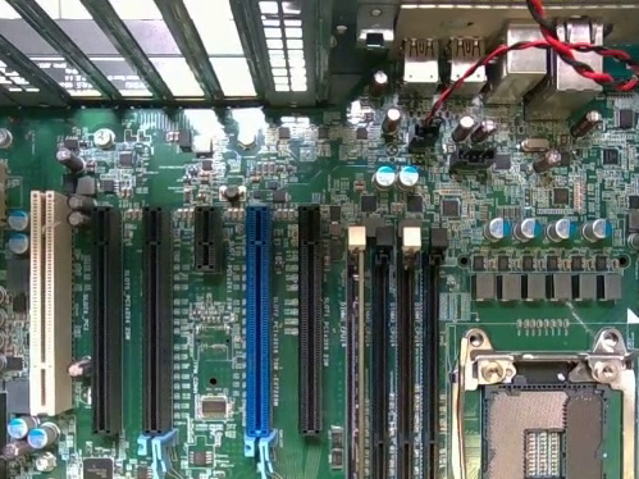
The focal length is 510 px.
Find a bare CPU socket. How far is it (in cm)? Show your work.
Location: (543, 439)
Opposite edges: (484, 454), (601, 456)
Apparent size = sqrt((601 - 484)^2 + (456 - 454)^2) = 117 px
Actual size: about 4.8 cm
Depth = focal length * actual size / apparent size = 510 * 4.8 / 117 = 20.9 cm
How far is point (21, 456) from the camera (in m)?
0.202
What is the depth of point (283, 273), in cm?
20.6
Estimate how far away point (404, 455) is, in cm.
20.4
